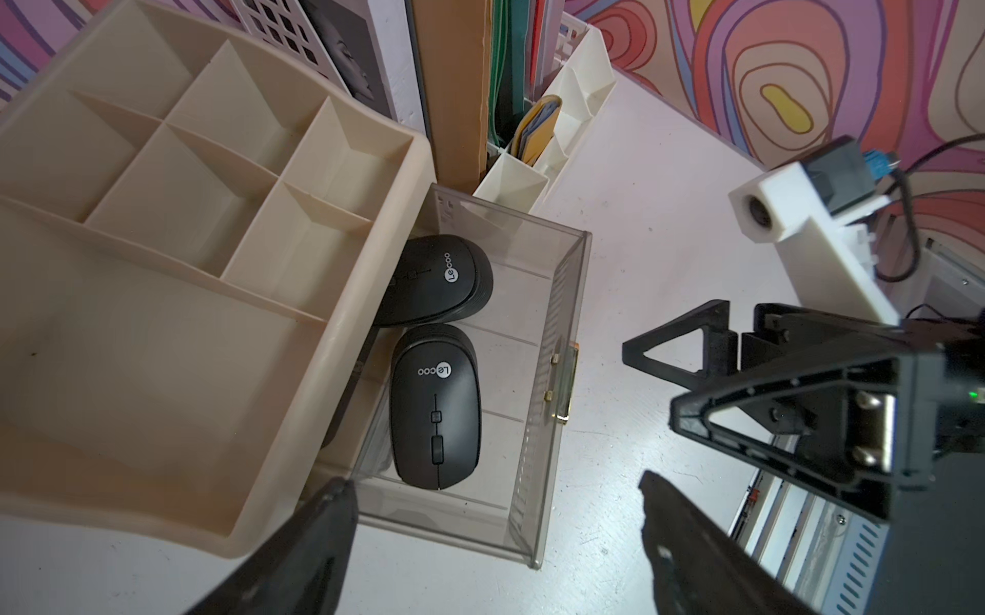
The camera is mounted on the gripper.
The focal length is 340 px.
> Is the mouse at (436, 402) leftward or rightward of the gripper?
left
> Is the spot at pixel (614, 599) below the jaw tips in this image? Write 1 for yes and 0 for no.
1
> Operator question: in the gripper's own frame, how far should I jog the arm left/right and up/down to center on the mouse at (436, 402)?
0.036 meters to the left and 0.064 meters down
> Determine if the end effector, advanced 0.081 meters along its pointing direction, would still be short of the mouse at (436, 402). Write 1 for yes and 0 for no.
1
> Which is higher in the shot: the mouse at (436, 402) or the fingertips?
the mouse at (436, 402)
